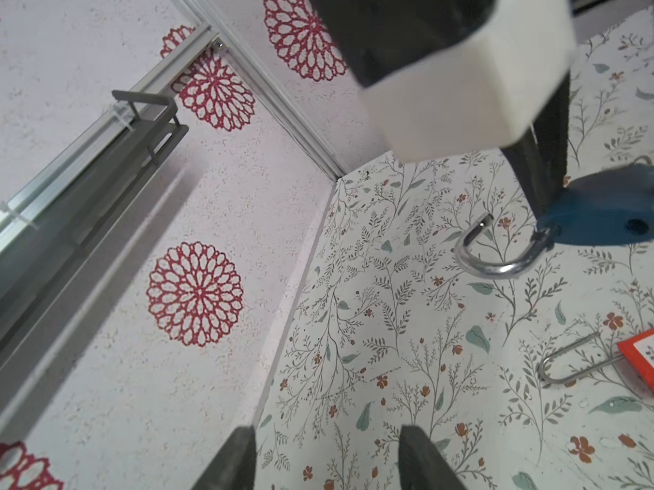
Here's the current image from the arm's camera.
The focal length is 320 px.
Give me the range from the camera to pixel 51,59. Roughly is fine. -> 479 millimetres.
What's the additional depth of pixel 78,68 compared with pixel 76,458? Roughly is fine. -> 110 millimetres.
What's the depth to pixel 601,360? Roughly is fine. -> 268 millimetres.
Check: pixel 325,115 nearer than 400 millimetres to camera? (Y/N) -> N.
